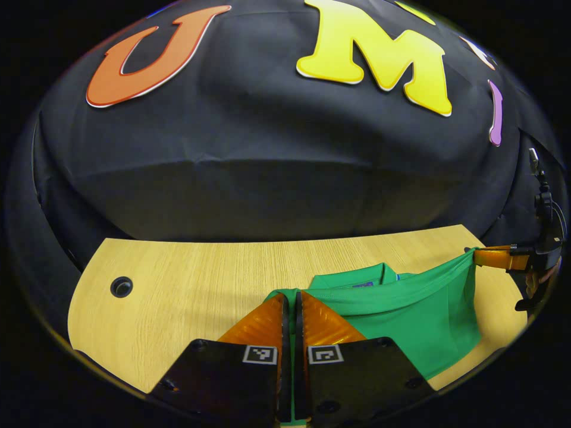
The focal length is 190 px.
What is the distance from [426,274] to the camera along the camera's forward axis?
0.779ft

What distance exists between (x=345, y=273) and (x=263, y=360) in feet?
0.879

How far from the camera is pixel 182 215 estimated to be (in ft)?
1.044

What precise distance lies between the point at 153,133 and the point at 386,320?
18.79 inches

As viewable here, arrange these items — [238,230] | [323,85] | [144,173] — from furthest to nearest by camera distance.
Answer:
1. [238,230]
2. [144,173]
3. [323,85]

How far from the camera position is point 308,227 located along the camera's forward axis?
0.379 meters

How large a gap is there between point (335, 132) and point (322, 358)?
31.0 centimetres

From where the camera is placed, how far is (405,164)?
1.015ft

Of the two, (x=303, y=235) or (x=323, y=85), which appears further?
(x=303, y=235)

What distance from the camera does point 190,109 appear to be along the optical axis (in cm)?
21.9

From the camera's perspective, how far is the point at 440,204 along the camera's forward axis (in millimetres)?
372

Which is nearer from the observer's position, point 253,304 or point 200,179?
point 253,304

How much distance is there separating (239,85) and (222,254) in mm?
321

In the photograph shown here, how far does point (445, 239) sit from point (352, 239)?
0.288 m

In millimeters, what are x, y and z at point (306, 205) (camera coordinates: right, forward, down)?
(37, 346, -18)

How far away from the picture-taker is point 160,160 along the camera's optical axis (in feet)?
0.828

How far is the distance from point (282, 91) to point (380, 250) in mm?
377

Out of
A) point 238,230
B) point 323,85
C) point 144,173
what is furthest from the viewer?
point 238,230

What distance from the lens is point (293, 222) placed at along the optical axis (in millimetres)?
364

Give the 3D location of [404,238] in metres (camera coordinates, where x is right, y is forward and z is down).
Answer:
(0.282, 0.387, 0.064)

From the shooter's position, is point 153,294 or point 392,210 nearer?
point 153,294

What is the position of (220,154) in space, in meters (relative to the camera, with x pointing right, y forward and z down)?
(-0.100, 0.269, -0.103)

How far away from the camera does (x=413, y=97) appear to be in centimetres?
23.0
